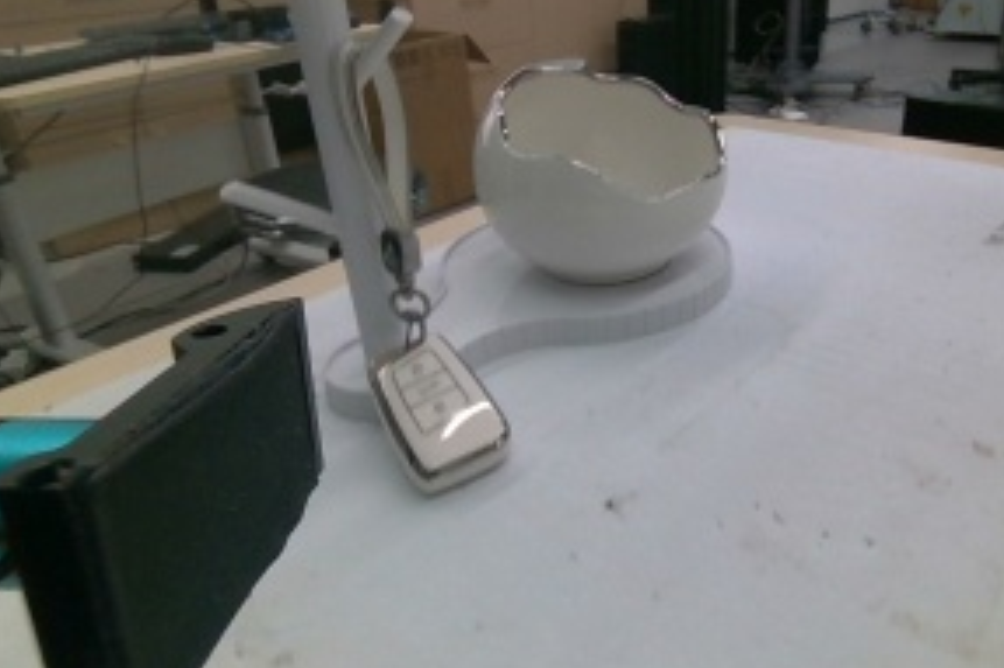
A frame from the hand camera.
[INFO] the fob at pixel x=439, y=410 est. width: 39 mm
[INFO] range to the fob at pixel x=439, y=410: 300 mm
